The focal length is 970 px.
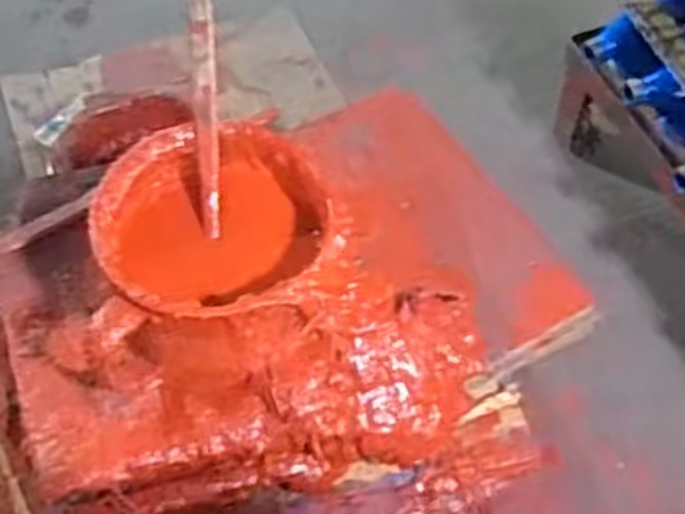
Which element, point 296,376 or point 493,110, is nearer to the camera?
point 296,376

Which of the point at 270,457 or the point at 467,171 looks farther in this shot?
the point at 467,171

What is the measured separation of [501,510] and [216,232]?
17.59 inches

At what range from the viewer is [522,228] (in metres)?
0.75

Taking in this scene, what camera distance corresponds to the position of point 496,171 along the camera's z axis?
1.18 m

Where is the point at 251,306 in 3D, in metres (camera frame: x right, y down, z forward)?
(-0.051, 0.027, 0.537)

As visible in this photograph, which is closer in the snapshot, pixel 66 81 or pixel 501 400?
pixel 501 400

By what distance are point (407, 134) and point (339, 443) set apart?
285 mm

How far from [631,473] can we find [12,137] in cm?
86.2

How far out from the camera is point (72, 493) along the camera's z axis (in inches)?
22.31

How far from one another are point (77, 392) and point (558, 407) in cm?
58.6

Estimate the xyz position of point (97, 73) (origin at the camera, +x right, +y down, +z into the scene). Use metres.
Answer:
(-0.335, -0.251, 1.300)

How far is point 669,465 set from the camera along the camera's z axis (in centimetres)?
97.2

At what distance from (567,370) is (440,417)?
0.49 meters

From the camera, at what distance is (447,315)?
2.015 ft

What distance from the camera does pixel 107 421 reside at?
0.59 meters

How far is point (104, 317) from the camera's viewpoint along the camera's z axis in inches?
20.98

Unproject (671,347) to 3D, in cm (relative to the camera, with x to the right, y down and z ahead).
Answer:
(35.5, 9.7, 106.1)

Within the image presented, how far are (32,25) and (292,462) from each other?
1.05m

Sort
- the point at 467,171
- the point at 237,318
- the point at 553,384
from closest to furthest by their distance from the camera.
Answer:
the point at 237,318, the point at 467,171, the point at 553,384

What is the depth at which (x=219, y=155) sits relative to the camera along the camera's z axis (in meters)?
0.61

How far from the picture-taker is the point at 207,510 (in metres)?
0.60

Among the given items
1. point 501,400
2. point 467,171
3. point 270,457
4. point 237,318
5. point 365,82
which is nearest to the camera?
point 237,318
